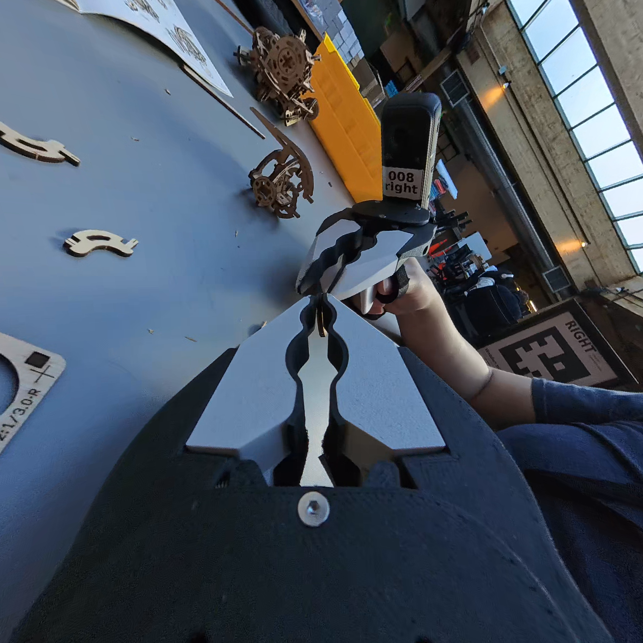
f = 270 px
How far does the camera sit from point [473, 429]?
6.8 cm
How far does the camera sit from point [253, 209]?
23.2 cm
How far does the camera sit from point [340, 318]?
11.2 cm
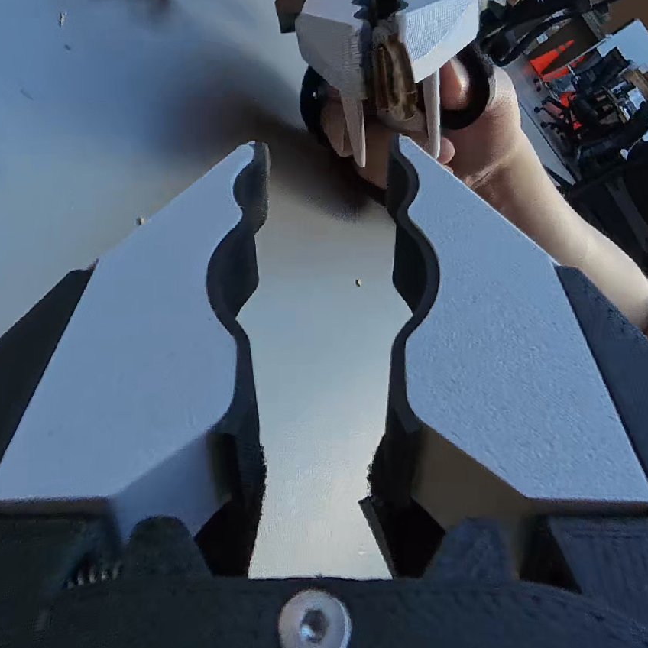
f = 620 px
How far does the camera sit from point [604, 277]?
40.1 cm
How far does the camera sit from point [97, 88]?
18.5 cm
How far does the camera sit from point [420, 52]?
15.7 cm
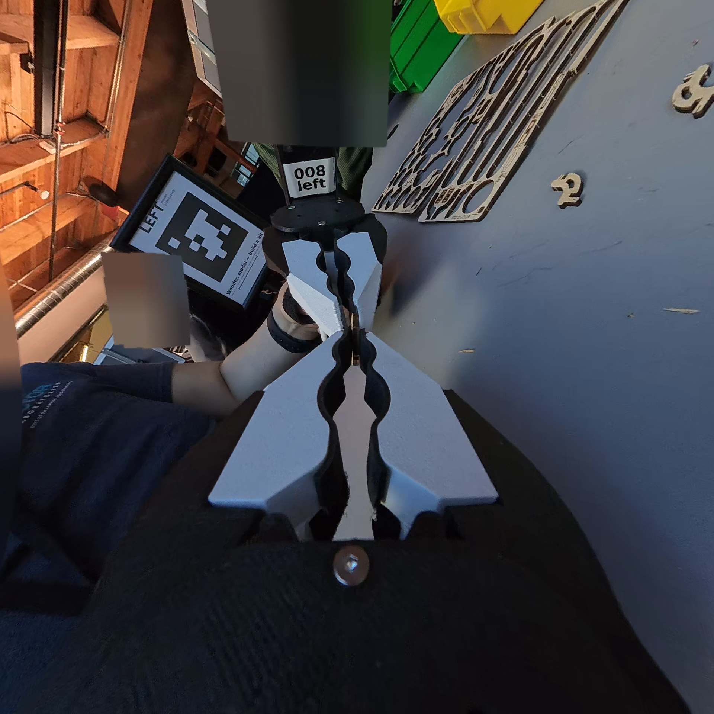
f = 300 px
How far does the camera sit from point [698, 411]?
8.1 cm
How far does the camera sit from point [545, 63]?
21.9 cm
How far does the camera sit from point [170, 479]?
6.8 cm
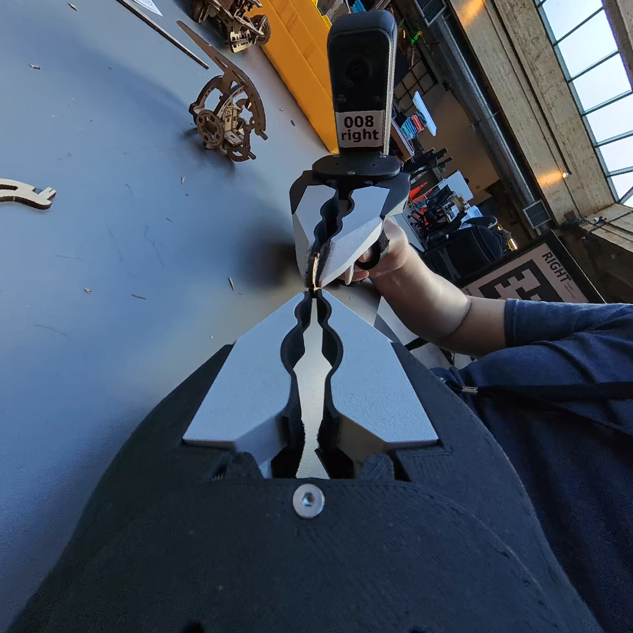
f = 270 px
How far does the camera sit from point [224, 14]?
30.6 cm
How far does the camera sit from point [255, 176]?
25.0 cm
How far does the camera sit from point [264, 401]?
7.4 cm
